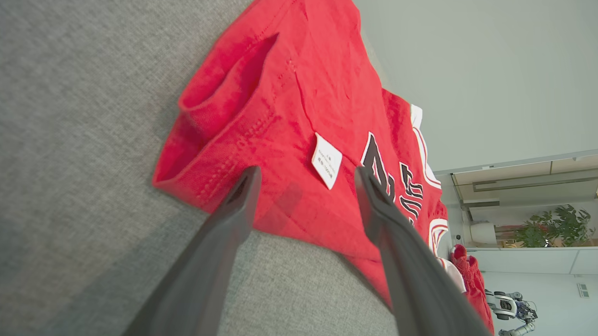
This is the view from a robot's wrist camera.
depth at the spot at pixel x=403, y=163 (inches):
11
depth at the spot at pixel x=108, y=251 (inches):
3
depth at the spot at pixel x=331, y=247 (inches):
6
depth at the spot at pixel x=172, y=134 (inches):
4
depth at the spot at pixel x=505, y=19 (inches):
19
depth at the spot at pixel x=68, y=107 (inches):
3
